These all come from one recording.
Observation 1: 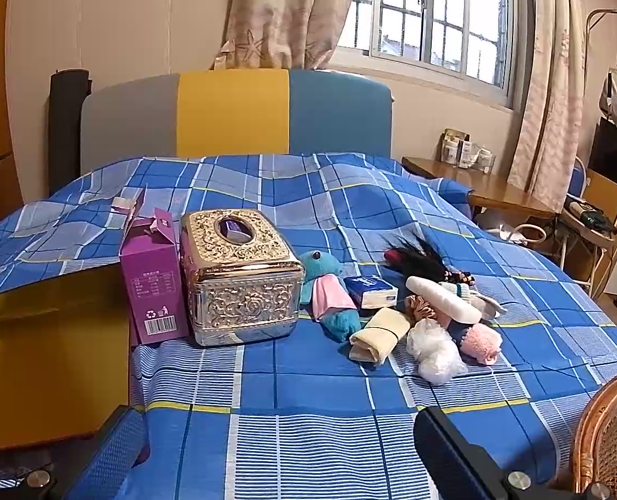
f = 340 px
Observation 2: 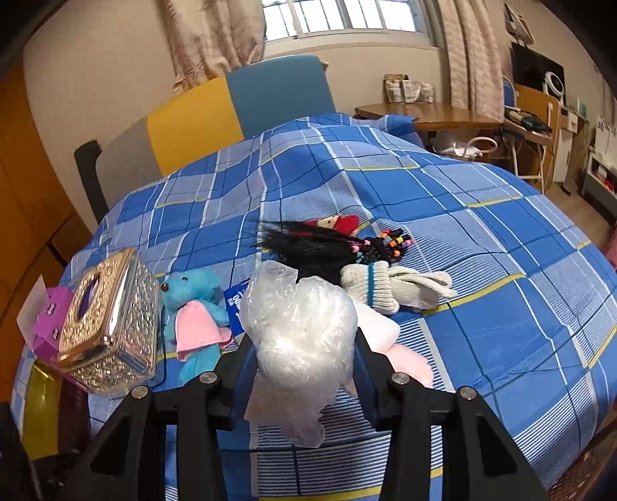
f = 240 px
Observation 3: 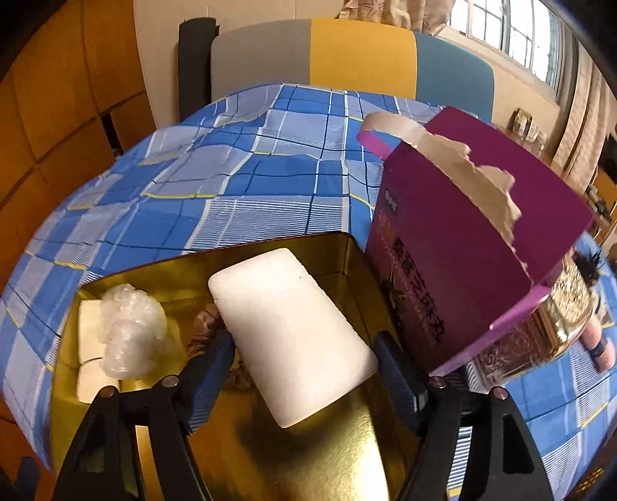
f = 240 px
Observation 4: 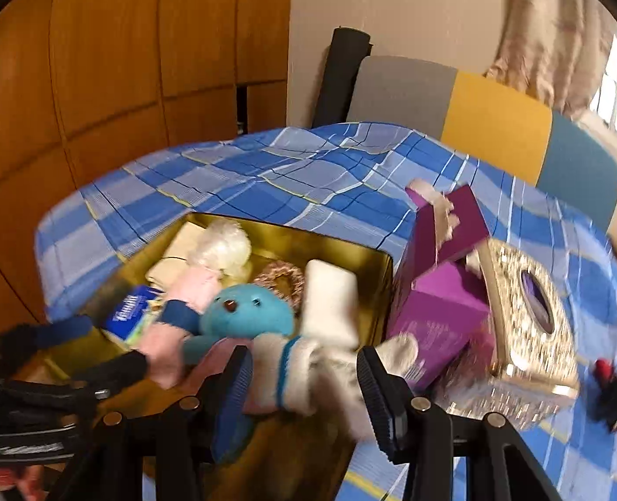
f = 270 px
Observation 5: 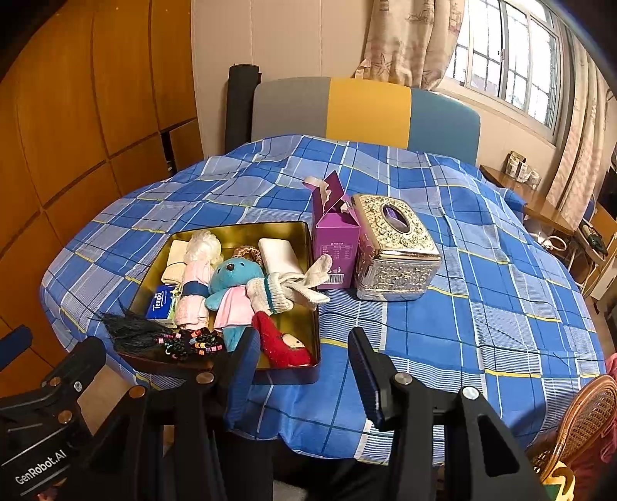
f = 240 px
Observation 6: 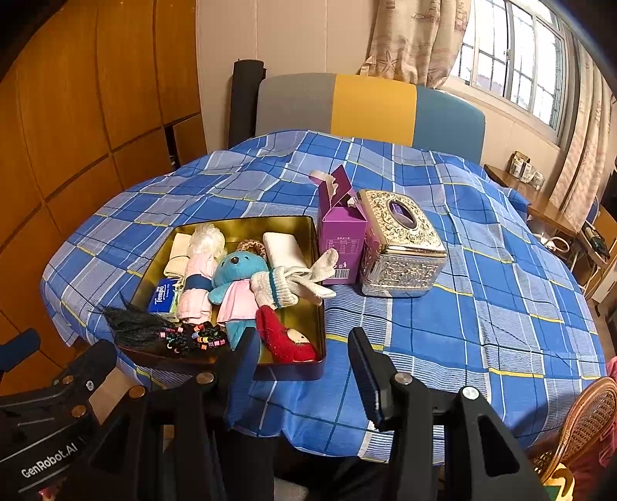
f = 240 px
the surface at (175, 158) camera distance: 112.6 cm
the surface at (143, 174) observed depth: 93.2 cm
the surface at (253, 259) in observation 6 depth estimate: 33.3 cm
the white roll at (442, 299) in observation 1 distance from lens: 39.1 cm
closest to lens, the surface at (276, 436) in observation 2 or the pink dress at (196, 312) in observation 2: the surface at (276, 436) in observation 2
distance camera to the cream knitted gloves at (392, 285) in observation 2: 21.0 cm
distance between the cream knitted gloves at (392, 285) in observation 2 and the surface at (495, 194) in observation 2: 33.8 cm
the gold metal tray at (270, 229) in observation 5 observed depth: 43.9 cm
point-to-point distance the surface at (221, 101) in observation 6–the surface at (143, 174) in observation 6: 69.3 cm
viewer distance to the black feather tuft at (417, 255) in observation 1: 46.9 cm
